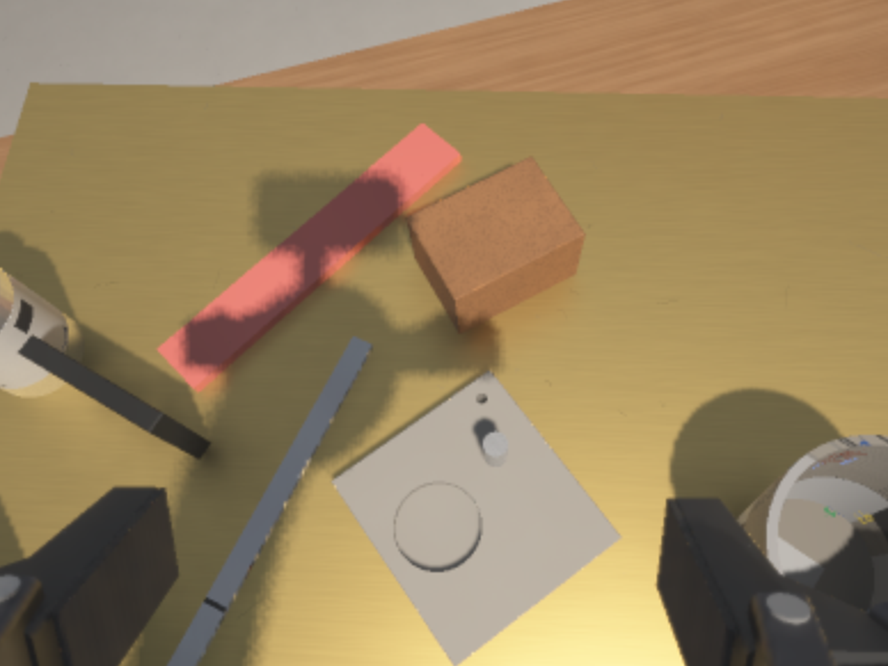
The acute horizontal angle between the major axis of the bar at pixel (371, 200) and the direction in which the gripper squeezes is 47 deg.
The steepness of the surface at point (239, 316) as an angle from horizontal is 0 deg.
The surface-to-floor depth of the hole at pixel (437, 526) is 6 millimeters.
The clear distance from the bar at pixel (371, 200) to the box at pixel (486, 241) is 27 millimeters.
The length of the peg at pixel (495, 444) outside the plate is 25 millimeters.
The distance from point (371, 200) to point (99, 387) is 174 millimeters.
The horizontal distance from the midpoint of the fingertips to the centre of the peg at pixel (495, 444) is 65 millimeters.
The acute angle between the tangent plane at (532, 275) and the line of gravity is 0 deg.
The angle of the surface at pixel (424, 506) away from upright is 89 deg.
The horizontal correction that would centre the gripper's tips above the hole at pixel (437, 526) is 33 millimeters.
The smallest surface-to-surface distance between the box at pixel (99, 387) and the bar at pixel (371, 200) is 19 millimeters.
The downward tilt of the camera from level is 67 deg.
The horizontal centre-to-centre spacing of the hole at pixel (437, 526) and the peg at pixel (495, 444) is 44 millimeters.
